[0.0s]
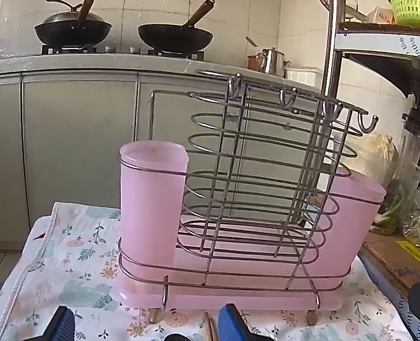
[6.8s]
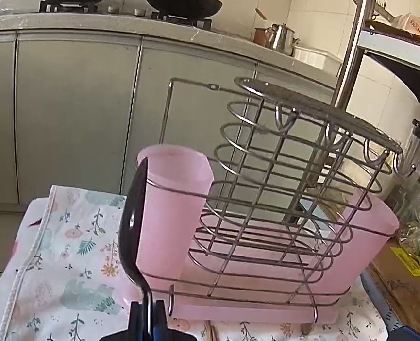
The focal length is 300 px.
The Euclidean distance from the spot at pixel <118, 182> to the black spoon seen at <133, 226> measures 38.4 in.
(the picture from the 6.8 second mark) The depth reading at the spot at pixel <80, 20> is 29.6 in.
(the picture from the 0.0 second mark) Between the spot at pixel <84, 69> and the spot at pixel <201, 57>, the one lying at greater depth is the spot at pixel <201, 57>.
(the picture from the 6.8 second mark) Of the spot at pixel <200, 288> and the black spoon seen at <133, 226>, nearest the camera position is the black spoon seen at <133, 226>.
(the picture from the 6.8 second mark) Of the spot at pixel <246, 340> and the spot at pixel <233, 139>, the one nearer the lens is the spot at pixel <246, 340>.
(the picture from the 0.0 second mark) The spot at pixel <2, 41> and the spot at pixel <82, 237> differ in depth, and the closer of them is the spot at pixel <82, 237>.
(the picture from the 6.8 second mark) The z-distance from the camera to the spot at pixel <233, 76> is 38.6 in.
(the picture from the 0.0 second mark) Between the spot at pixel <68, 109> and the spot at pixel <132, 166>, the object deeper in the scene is the spot at pixel <68, 109>.
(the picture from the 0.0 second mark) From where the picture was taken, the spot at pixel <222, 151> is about 42.8 in away.
